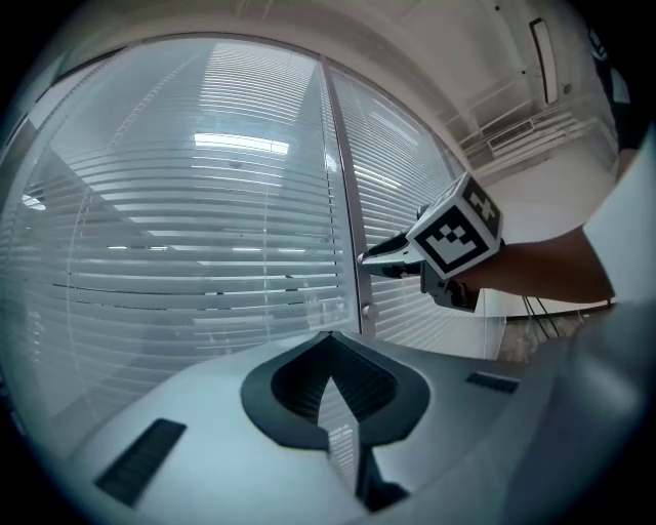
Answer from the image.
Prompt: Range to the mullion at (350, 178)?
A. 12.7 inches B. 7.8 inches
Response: A. 12.7 inches

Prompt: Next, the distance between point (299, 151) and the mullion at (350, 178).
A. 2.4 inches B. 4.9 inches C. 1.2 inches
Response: B. 4.9 inches

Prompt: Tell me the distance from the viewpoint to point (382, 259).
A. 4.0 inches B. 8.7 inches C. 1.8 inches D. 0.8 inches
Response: B. 8.7 inches

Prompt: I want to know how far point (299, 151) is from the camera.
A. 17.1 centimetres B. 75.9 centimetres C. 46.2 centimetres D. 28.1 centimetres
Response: D. 28.1 centimetres

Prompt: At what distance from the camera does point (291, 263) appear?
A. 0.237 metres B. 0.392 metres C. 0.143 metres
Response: A. 0.237 metres

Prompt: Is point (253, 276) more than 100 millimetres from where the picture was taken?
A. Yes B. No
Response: A. Yes

